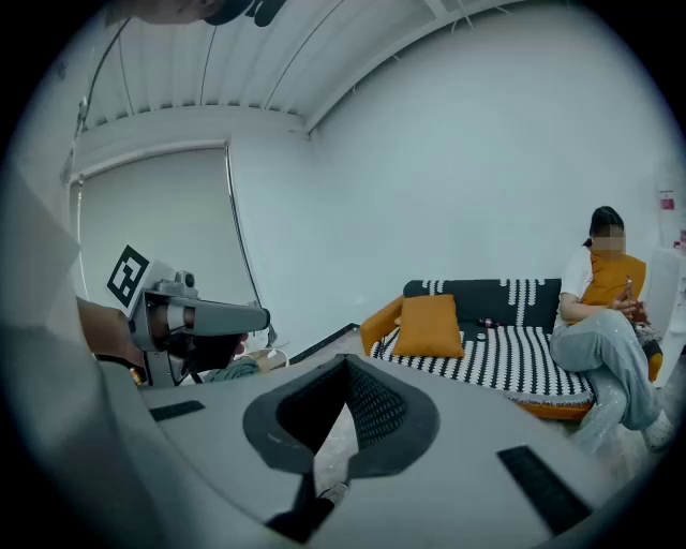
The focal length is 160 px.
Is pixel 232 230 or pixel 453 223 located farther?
pixel 232 230

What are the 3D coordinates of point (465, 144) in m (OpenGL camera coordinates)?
(0.862, 0.926, -0.794)

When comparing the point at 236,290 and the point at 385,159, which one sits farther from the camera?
the point at 236,290

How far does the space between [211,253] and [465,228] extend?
7.302 feet

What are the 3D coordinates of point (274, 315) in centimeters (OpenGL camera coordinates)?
(-72.0, -43.0, -156.7)

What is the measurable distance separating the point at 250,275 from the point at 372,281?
4.330 feet

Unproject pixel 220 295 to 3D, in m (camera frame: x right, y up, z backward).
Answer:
(-1.241, -0.211, -1.373)

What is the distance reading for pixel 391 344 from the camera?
103.7 centimetres

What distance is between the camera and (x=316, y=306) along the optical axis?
1.89m

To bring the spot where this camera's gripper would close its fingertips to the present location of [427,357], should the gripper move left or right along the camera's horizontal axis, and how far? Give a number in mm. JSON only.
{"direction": "right", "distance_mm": 489}

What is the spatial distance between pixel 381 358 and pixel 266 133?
2544 mm

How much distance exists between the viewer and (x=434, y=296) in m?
1.14

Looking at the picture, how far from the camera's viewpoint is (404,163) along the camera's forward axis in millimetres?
1181

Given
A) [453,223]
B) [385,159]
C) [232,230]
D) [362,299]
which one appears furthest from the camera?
[362,299]

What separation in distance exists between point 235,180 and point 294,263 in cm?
105.5

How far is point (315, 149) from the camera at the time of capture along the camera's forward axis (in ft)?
6.08

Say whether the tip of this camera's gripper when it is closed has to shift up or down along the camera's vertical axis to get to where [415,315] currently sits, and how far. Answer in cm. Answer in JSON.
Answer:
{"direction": "down", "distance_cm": 23.2}

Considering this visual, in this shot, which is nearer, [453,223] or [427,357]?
[427,357]

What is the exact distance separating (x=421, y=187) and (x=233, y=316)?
146.4 cm

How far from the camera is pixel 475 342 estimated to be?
775mm

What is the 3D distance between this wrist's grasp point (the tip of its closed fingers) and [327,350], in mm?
2011

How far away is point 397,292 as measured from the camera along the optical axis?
1.59 meters

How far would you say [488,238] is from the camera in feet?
2.93

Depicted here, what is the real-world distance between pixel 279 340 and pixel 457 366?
62.51 inches

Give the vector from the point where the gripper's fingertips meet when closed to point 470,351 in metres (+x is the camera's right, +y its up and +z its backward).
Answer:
(0.725, -0.387, -0.627)

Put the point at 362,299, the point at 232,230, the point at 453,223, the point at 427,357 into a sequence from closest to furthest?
1. the point at 427,357
2. the point at 453,223
3. the point at 232,230
4. the point at 362,299

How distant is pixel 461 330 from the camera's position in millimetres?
942
